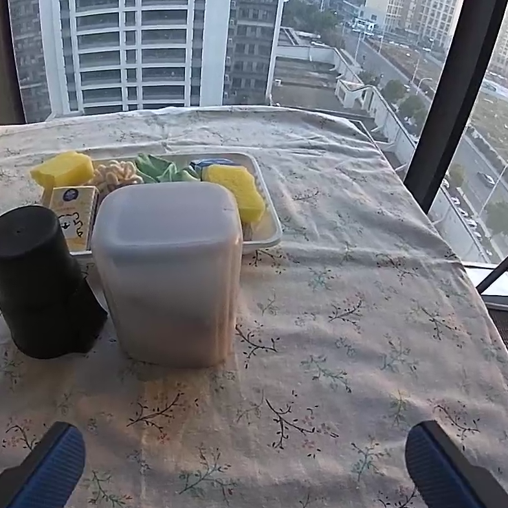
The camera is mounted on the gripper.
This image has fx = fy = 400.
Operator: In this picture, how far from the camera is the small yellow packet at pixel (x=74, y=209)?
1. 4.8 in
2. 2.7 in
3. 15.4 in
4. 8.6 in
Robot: 3
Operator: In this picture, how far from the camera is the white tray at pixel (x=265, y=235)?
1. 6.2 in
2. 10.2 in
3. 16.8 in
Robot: 3
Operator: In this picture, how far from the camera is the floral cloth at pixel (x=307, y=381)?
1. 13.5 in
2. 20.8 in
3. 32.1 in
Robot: 1
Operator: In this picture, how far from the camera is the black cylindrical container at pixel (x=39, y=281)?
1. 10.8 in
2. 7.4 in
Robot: 1
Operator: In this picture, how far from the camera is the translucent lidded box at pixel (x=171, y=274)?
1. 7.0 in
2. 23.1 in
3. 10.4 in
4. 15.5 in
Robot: 3
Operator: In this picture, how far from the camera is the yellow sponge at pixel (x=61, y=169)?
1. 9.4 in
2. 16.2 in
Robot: 2
